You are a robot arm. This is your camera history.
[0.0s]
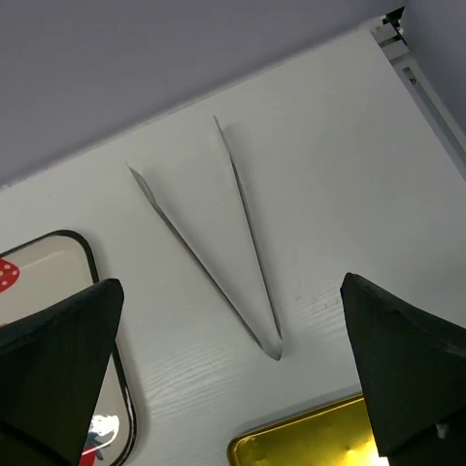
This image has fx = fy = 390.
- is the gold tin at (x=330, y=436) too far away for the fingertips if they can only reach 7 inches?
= yes
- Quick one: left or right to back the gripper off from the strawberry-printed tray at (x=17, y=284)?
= right
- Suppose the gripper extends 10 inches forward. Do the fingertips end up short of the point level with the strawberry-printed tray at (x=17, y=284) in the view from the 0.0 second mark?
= no
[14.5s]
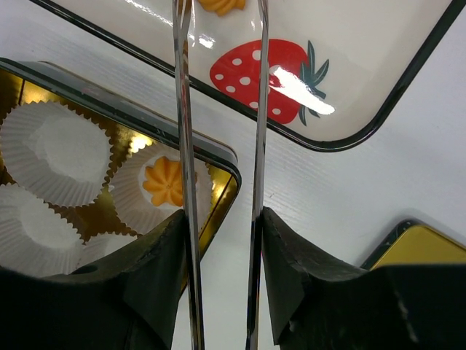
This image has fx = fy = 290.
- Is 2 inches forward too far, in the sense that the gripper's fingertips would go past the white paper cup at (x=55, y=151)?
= no
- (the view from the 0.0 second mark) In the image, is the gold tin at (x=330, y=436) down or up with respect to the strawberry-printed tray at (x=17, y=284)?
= down
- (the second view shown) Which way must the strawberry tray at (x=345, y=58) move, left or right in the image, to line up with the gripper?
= left
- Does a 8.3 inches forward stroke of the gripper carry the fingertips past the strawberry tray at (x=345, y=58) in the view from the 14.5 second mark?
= yes
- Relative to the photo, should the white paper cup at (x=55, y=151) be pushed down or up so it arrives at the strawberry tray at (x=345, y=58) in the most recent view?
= up
